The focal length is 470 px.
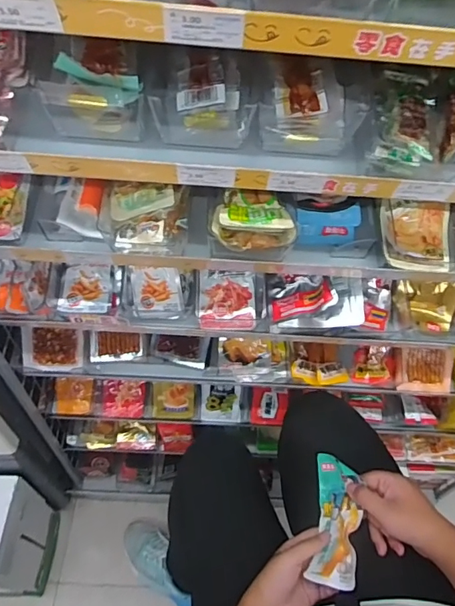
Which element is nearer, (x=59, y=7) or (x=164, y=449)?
(x=59, y=7)

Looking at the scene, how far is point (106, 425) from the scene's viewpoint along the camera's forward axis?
103.5 cm

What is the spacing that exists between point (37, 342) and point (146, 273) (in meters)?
0.25

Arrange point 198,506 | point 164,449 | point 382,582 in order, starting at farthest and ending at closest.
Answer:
point 164,449, point 198,506, point 382,582

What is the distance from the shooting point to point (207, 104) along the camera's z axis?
41.9 centimetres

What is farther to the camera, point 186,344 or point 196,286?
point 186,344

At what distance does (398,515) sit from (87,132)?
57.2 centimetres

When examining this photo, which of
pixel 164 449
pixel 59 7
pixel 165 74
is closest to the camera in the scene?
pixel 59 7

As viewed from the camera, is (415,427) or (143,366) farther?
(415,427)

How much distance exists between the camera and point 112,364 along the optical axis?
0.76 meters

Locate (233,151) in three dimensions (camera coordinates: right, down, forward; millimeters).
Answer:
(6, -144, 441)

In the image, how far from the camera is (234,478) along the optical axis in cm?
81.8

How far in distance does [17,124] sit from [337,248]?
356mm

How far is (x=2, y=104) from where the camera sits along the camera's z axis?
16.50 inches

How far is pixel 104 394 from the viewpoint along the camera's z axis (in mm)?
900

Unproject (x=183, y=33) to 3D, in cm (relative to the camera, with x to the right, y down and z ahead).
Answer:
(-3.1, -18.9, 32.7)

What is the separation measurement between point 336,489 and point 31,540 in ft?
2.34

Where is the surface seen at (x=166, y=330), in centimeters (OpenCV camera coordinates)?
(-8.6, 3.8, 65.1)

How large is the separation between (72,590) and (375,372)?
0.95 metres

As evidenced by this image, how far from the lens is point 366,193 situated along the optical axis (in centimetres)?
43.7

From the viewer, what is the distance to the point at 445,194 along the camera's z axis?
436 mm

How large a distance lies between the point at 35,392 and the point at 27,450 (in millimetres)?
117

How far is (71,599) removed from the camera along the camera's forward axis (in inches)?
45.16
